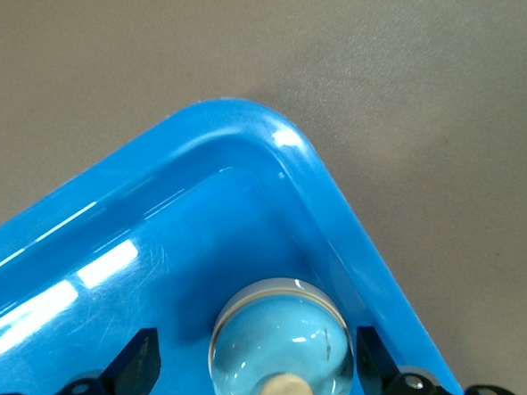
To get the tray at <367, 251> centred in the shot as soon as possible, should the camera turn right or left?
right
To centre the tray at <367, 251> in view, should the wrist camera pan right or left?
right
